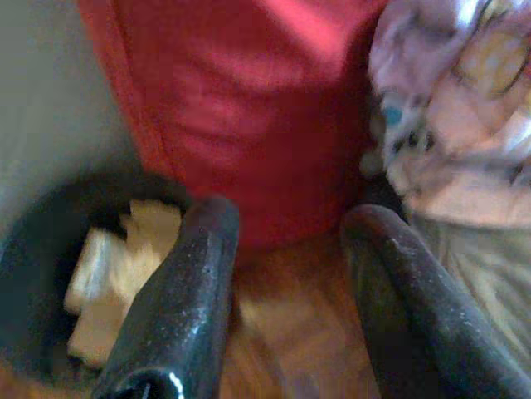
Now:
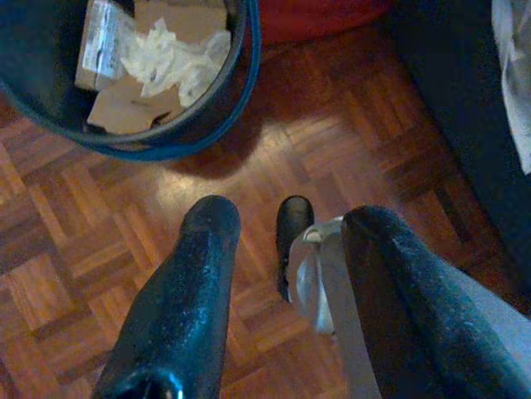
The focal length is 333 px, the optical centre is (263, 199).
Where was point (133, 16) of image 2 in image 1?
[125, 240]
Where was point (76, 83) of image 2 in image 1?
[64, 302]
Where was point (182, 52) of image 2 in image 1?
hidden
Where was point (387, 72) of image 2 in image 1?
[347, 273]
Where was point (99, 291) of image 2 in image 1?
out of view
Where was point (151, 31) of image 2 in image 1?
[139, 254]
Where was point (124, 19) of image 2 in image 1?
[118, 245]
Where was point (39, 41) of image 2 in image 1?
[39, 271]
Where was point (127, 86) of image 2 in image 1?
[111, 305]
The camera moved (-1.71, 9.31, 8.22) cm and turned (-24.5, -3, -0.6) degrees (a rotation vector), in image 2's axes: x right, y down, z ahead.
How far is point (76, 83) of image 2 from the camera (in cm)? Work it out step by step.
Same point in image 1: (64, 302)
Lens distortion: small
With the camera's turn undone = (64, 302) rotated by (24.5, 3, 0.6) degrees = (93, 154)
Disparity in y = 154 - 83 = 71 px
Pixels from centre = 154 - 199 = -45 px
Depth = (focal length · move down - pixels from centre · move ahead) / disparity = (333 · 9.31 - (-45) · 8.22) / 71 = (3100.23 - (-369.9)) / 71 = 3470.13 / 71 = 48.9 cm
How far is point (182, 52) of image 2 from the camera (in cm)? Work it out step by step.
Same point in image 1: hidden, so can't triangulate
Depth ≈ 48.1 cm
